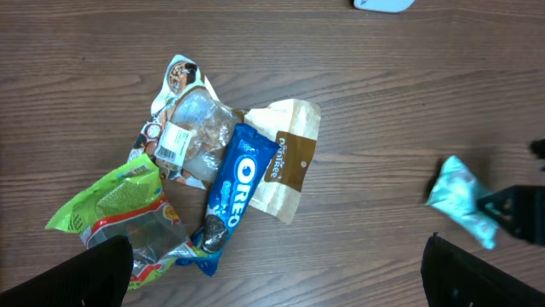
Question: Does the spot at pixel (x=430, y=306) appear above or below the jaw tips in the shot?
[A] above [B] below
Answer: [B]

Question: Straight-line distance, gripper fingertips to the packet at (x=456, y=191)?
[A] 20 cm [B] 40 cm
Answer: [B]

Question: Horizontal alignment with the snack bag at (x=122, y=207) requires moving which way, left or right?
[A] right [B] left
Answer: [B]

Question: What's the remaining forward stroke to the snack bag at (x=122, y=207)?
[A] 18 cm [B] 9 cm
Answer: [A]

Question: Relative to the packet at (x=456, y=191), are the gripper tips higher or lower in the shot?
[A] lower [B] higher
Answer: [A]

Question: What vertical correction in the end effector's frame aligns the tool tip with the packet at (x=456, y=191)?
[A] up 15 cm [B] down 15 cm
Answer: [B]

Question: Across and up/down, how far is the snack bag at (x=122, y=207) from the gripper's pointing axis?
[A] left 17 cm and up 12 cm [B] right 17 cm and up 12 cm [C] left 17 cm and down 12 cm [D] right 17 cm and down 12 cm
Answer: [C]

